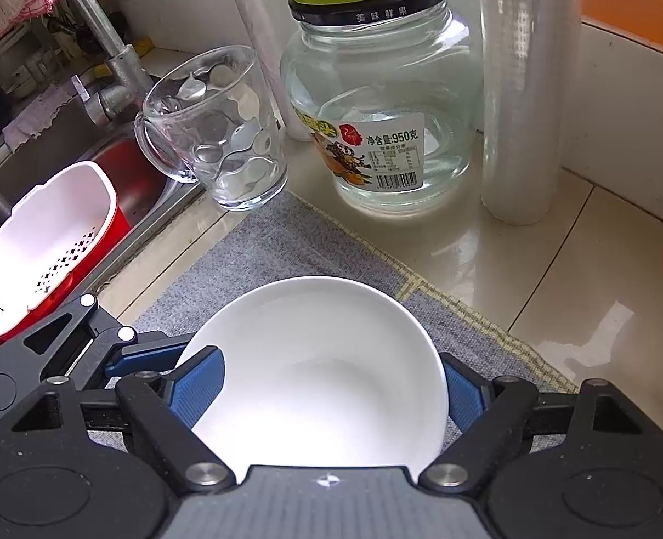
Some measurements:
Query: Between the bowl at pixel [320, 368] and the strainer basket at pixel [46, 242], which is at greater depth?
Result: strainer basket
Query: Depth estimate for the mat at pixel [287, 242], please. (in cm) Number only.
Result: 25.4
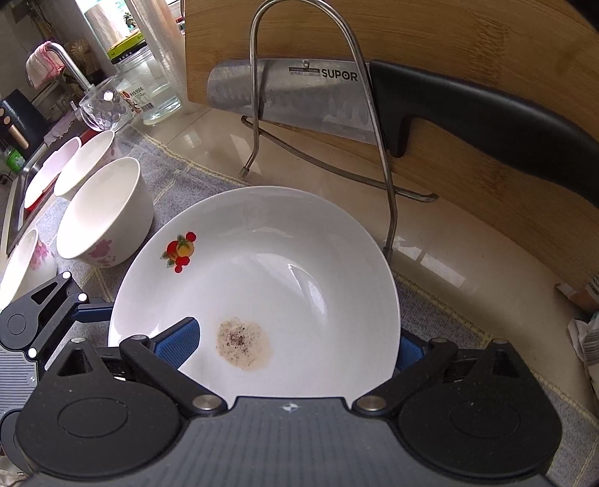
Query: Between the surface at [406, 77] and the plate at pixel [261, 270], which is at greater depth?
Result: plate at pixel [261, 270]
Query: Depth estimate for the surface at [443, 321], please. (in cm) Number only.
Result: 14.4
